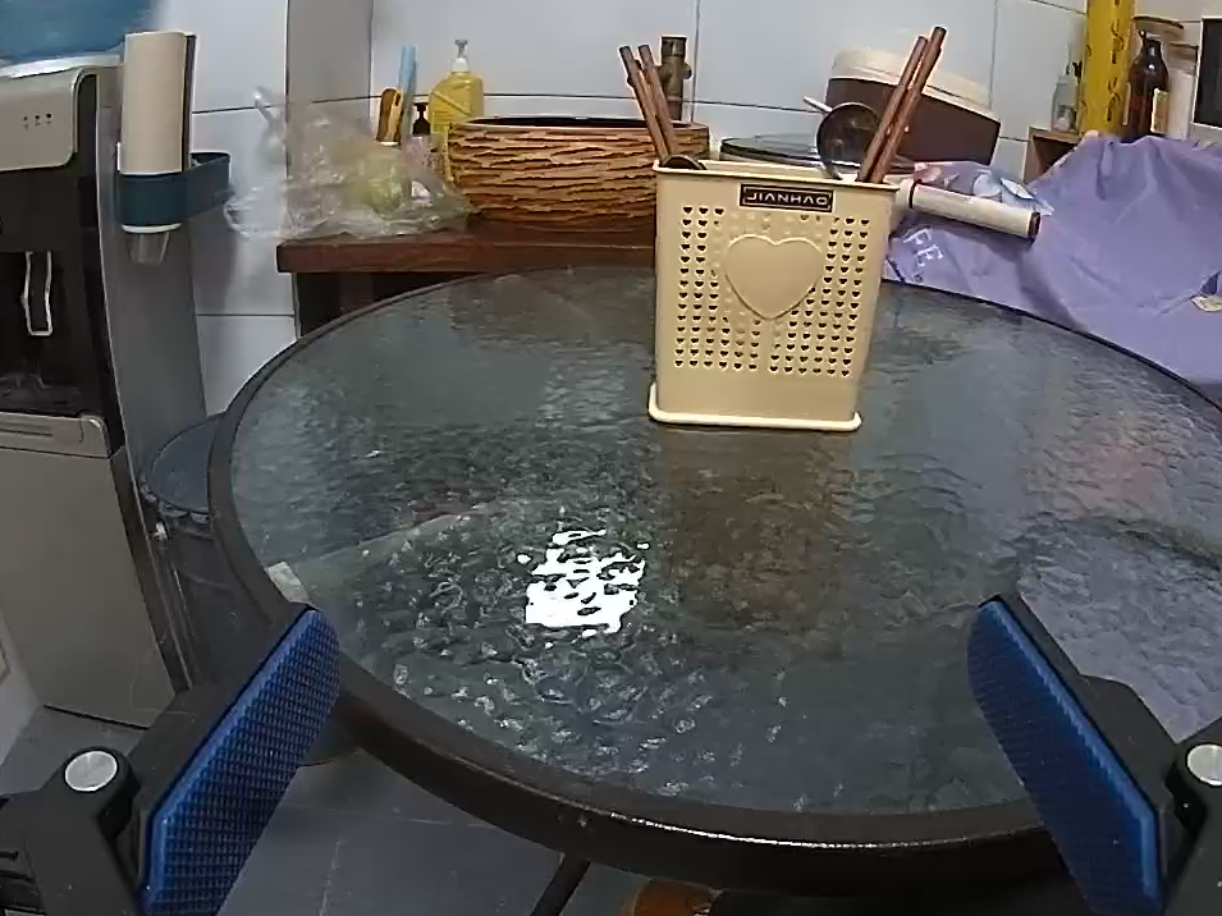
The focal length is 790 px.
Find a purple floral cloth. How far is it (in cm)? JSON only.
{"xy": [1186, 276], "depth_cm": 88.5}
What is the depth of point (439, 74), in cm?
131.2
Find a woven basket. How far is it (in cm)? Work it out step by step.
Location: (562, 173)
Edges: (551, 118), (551, 224)
Size in the image = 224 − 118 = 106 px
Physical size ≈ 14.1 cm
Depth = focal length × physical size / size in the image = 790 × 14.1 / 106 = 105.1 cm
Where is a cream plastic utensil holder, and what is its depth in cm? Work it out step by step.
Location: (768, 253)
Edges: (764, 426), (776, 166)
Size in the image = √((776 − 764)² + (426 − 166)²) = 260 px
Physical size ≈ 15.9 cm
Depth = focal length × physical size / size in the image = 790 × 15.9 / 260 = 48.3 cm
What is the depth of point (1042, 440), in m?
0.490
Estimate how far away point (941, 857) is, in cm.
19.6
